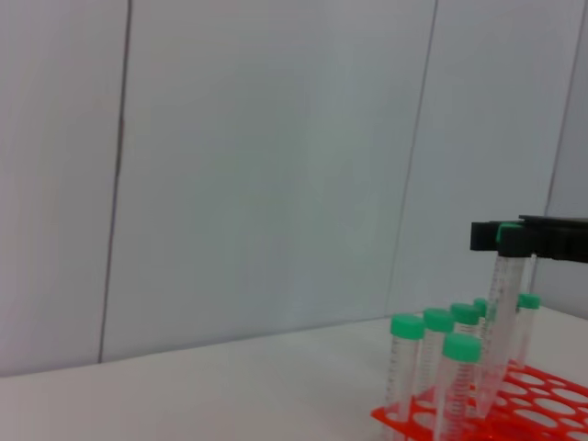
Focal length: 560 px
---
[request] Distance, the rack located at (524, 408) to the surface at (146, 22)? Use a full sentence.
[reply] As the crow flies, the rack located at (524, 408) to the surface at (146, 22) is 0.426 metres.
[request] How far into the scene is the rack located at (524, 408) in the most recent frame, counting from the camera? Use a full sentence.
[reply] From where the picture was taken, the rack located at (524, 408) in the most recent frame is about 0.420 metres away.
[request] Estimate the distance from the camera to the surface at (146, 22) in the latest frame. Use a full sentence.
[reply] The camera is separated from the surface at (146, 22) in the latest frame by 0.470 metres.
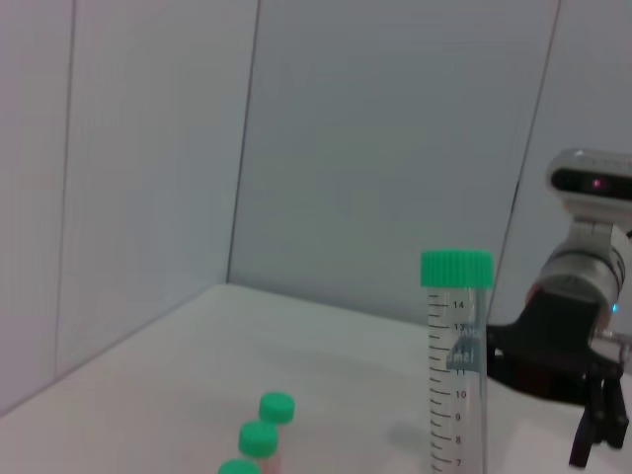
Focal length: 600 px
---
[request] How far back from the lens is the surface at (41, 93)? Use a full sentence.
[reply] The surface at (41, 93) sits 0.441 metres from the camera.
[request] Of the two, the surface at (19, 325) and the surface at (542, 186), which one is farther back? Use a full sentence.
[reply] Between the surface at (542, 186) and the surface at (19, 325), the one that lies farther from the camera is the surface at (542, 186).
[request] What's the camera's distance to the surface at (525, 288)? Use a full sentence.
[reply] The surface at (525, 288) sits 0.826 metres from the camera.
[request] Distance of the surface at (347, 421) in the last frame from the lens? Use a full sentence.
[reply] From the look of it, the surface at (347, 421) in the last frame is 0.563 metres from the camera.
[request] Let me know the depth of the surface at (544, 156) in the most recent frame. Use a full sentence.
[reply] The image puts the surface at (544, 156) in the most recent frame at a depth of 0.783 metres.
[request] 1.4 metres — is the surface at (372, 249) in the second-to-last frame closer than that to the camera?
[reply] Yes
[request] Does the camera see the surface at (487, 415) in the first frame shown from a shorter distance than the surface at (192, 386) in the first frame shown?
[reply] Yes
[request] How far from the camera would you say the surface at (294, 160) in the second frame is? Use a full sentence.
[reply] The camera's distance to the surface at (294, 160) in the second frame comes out to 0.839 metres.
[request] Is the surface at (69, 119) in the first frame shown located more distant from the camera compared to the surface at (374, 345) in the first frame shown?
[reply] No
